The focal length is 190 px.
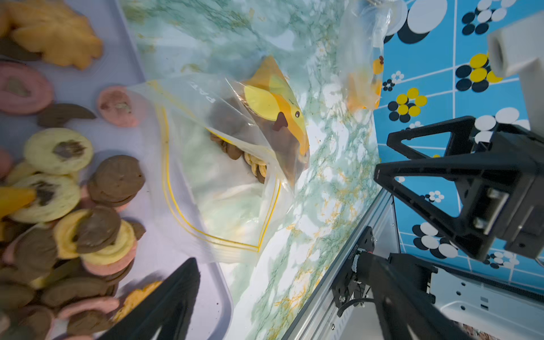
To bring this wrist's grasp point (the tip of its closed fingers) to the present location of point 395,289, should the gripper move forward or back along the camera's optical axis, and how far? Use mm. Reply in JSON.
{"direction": "back", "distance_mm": 21}

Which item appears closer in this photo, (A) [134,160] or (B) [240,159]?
(A) [134,160]

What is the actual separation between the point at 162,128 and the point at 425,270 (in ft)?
1.592

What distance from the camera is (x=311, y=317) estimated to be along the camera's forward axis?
1.105 ft

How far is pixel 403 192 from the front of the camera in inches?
5.99

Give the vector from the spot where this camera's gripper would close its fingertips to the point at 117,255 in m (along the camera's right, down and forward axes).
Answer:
(-0.117, 0.013, 0.041)

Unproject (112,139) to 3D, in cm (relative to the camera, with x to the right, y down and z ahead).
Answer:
(-13.5, -1.5, 15.2)

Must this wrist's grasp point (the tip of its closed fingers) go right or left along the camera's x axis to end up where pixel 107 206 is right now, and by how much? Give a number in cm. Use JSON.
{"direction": "left", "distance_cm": 12.9}

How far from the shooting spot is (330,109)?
0.393m

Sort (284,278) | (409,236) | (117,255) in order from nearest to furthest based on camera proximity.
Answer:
(117,255), (284,278), (409,236)

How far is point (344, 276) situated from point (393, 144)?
30.7cm

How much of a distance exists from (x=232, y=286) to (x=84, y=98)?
224 millimetres

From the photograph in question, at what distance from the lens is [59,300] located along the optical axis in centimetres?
12.0

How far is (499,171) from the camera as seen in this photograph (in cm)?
11.3

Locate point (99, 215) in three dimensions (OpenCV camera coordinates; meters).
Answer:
(-0.128, 0.036, 0.134)

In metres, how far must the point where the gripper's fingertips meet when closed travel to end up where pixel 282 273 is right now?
0.227

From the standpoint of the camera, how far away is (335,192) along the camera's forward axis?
41.0 cm

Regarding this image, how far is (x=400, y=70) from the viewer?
543 millimetres

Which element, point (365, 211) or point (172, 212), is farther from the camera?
point (365, 211)

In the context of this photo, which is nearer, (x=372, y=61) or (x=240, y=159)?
(x=240, y=159)

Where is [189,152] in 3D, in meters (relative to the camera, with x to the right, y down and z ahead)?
(-0.093, -0.007, 0.194)

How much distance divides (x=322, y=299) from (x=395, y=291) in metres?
0.351

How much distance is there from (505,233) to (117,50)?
0.982 feet

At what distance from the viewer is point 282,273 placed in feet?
0.959

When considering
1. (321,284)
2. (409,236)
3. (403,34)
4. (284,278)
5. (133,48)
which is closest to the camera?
(133,48)

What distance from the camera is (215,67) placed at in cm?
21.9

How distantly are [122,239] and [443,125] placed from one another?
1.022ft
